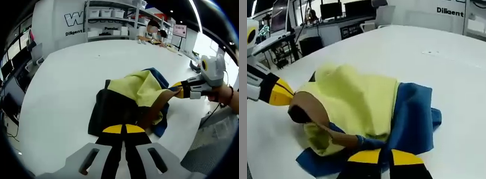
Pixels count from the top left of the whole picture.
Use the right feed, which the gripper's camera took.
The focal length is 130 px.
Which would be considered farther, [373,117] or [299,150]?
[299,150]

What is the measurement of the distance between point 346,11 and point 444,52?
12.404ft

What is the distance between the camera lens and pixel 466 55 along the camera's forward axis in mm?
390

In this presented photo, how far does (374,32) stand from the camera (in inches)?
32.00

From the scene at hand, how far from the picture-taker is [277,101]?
0.545 ft

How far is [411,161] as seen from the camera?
0.081 m

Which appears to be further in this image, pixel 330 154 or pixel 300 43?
pixel 300 43

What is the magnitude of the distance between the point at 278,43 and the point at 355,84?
1.916 feet

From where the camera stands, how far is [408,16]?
0.995 metres

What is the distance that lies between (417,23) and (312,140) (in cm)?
116.6

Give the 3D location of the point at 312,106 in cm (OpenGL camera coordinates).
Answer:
(-6.0, -1.8, -13.4)

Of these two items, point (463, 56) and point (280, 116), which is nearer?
point (280, 116)

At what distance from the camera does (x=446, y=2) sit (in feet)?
5.618

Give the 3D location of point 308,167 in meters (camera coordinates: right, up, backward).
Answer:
(-0.082, -0.103, -0.142)

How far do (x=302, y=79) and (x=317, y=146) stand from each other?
10.37 inches

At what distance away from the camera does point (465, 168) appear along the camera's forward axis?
0.108 metres

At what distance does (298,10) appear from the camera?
4.830 m
